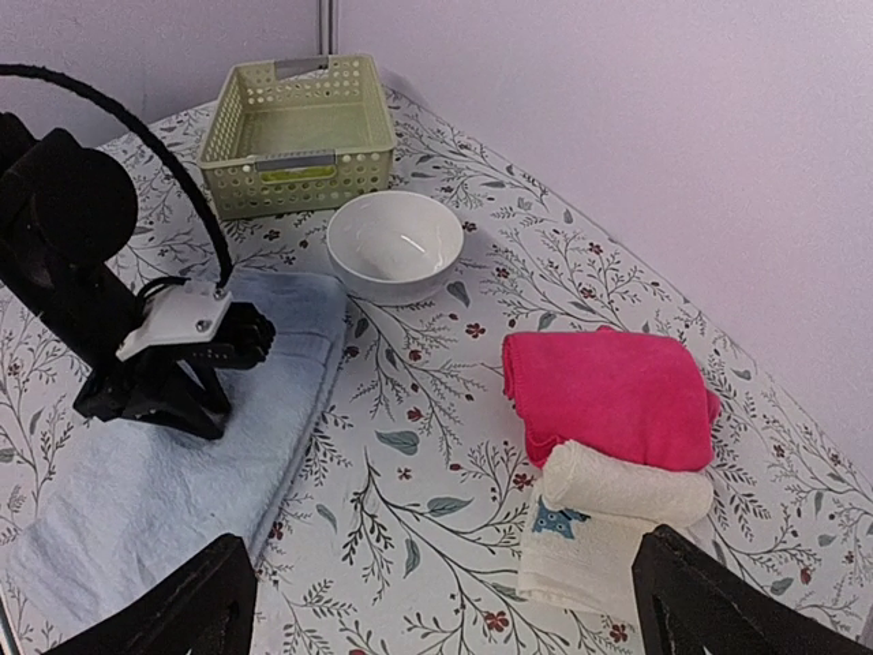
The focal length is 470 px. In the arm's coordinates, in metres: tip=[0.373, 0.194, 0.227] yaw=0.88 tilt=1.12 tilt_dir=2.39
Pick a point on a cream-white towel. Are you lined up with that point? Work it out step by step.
Cream-white towel: pixel (595, 504)
Spot straight below the gripper: (405, 615)
Offset right in the image: about 0.124 m
Offset up in the image: about 0.066 m
Image right, in the arm's axes = (cos(yaw), sin(yaw)) = (cos(0.88), sin(0.88)) = (0.637, 0.771)
Image up, in the arm's axes = (-sin(yaw), cos(yaw)) = (-0.771, 0.637)
Move = offset right * image right + offset up * image up = 0.124 * (0.637, 0.771) + 0.066 * (-0.771, 0.637) = (0.028, 0.138) m
Target = tip + move = (0.373, 0.194) + (0.028, 0.138) = (0.401, 0.332) m
Length of the move = sqrt(0.028^2 + 0.138^2) = 0.141 m
Lined up (within 0.02 m)? 0.141 >= 0.02, so no
